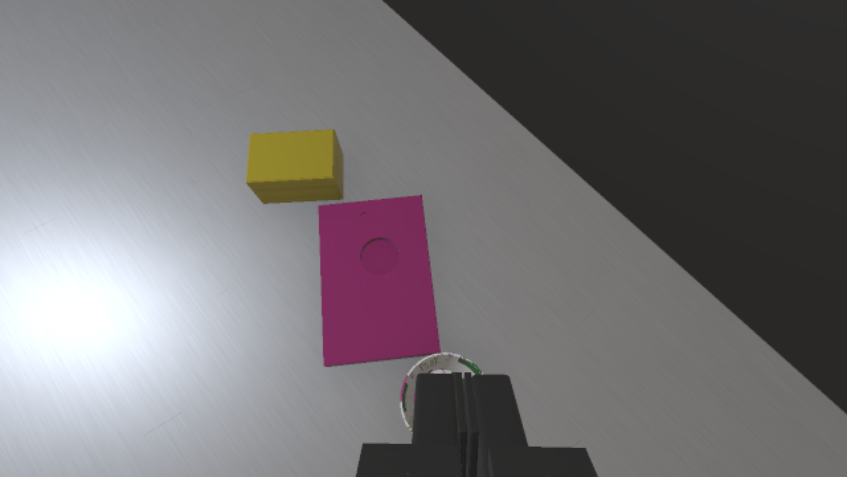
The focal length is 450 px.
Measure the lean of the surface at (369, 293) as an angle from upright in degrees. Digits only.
90

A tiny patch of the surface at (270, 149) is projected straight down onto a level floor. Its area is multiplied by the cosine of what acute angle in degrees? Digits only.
0

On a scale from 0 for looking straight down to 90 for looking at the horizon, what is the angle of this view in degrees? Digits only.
20

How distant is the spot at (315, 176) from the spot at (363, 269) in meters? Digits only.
0.09

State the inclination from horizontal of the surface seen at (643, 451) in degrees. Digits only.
0

